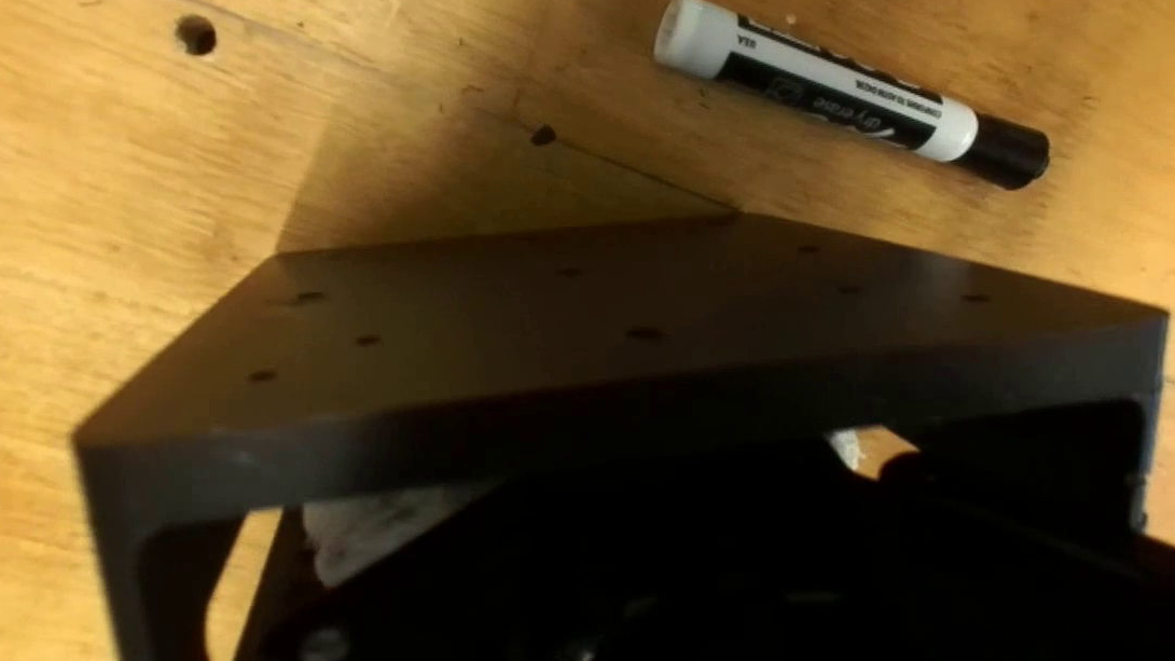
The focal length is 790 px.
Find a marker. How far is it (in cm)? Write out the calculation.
Position in the image: (714, 43)
Endpoints: (843, 124), (864, 64)
Span in pixels = √((864 − 843)² + (124 − 64)²) = 64 px
Physical span ≈ 1.6 cm
Depth = focal length × physical span / span in pixels = 790 × 1.6 / 64 = 19.8 cm
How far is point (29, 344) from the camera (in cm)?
20.4
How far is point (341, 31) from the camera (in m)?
0.201
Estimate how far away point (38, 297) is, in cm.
20.2
